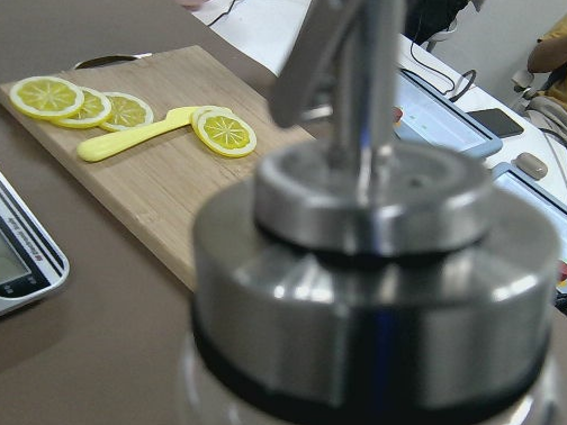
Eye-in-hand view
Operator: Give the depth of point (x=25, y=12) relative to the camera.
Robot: Roughly 0.569 metres.
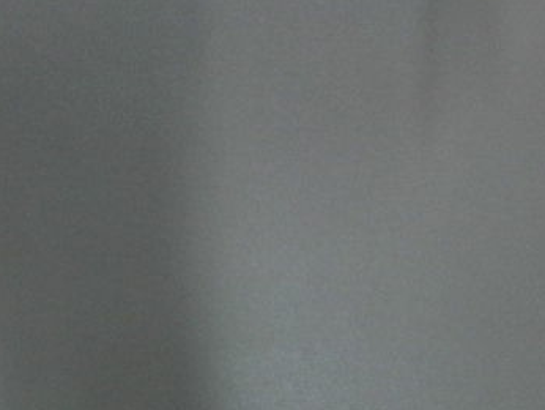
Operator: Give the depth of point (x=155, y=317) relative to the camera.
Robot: Roughly 0.329 metres.
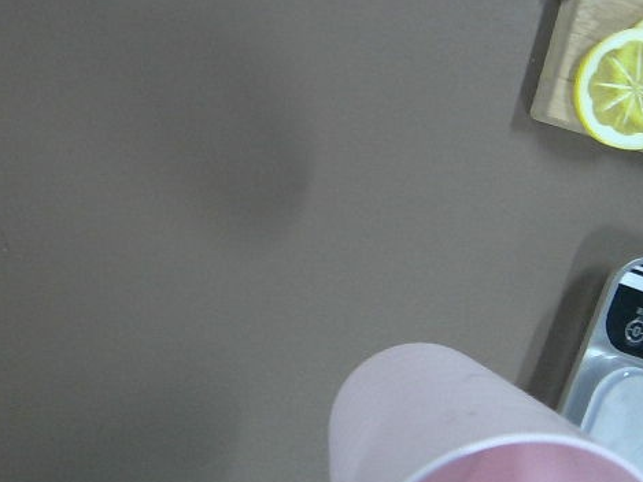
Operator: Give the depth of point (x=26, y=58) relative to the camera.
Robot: Roughly 0.272 metres.
